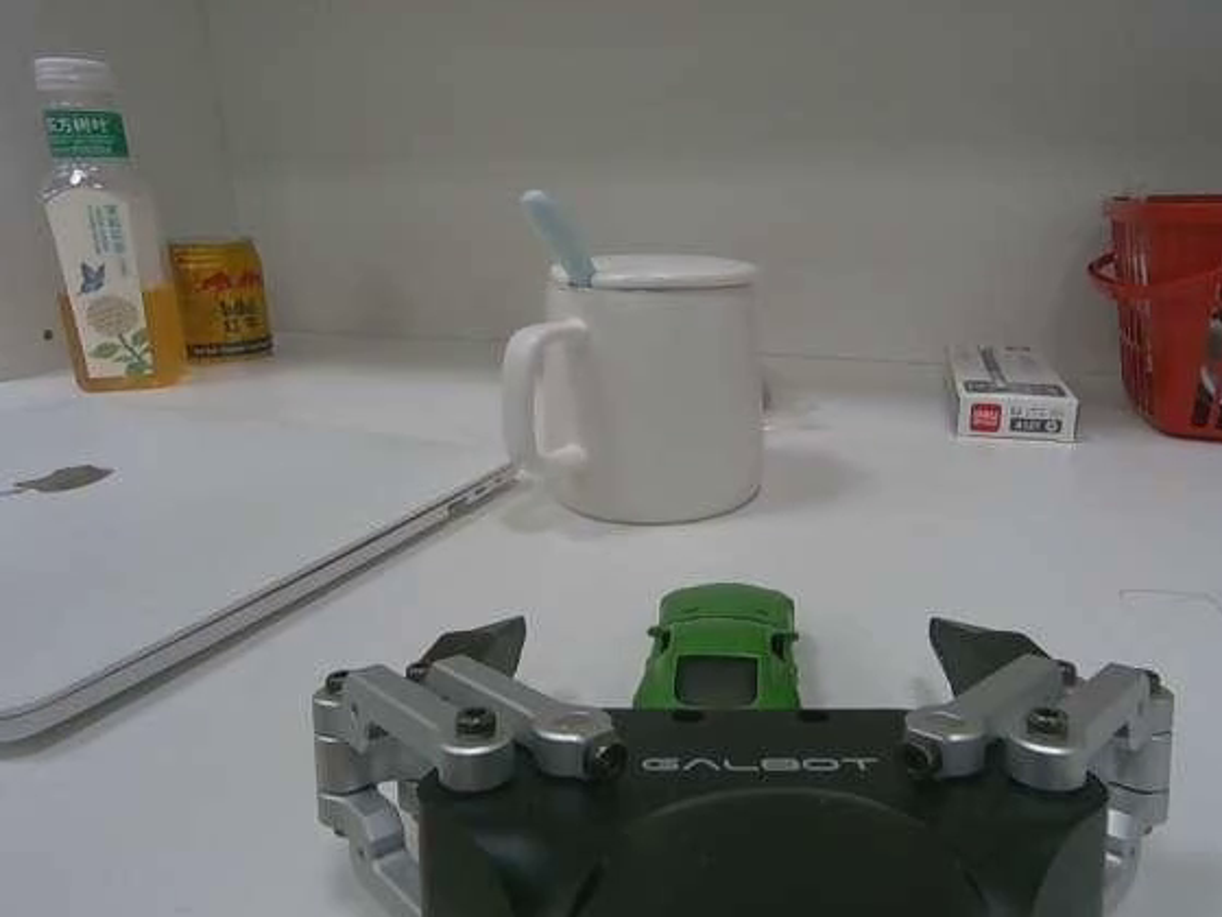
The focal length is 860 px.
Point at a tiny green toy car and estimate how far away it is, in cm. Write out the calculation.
Location: (725, 638)
Opposite edges: (653, 646), (791, 646)
Size in the image = 791 - 653 = 138 px
Actual size ~ 3.3 cm
Depth = focal length * actual size / size in the image = 860 * 3.3 / 138 = 20.6 cm
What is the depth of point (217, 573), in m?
0.266
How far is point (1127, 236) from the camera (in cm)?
44.7
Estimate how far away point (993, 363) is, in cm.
50.5
